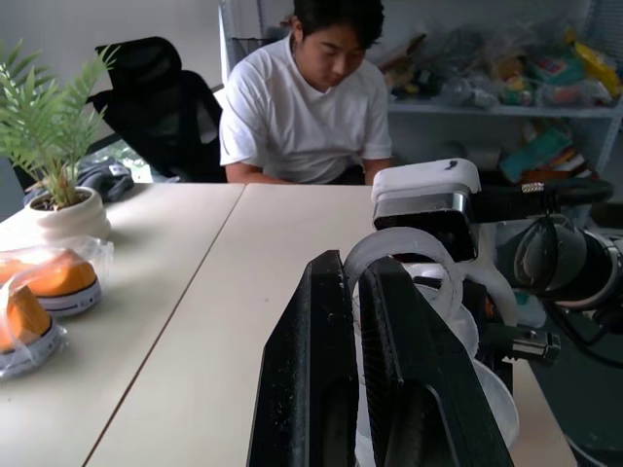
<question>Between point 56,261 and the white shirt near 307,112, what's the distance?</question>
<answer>~73.4 centimetres.</answer>
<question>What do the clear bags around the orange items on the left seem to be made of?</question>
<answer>Thin, clear plastic</answer>
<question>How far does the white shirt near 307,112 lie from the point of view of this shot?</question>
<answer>~98.9 centimetres.</answer>
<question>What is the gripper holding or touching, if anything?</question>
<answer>The gripper's black fingers seem to be holding a whitish, ring-shaped piece.</answer>
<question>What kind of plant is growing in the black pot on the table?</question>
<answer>The pot is white rather than black, and it holds a green plant with feathery, fern-like leaves.</answer>
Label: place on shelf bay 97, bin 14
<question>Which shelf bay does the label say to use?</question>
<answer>Shelf bay 97</answer>
